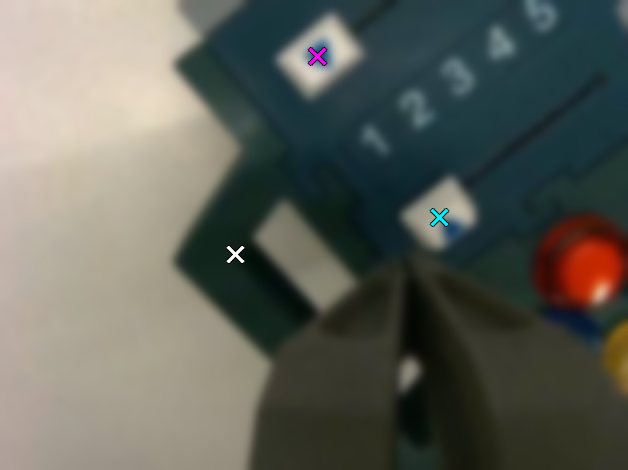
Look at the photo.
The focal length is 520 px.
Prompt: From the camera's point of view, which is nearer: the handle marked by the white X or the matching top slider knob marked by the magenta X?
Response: the matching top slider knob

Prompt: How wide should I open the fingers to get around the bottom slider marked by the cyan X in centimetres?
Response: 1.9 cm

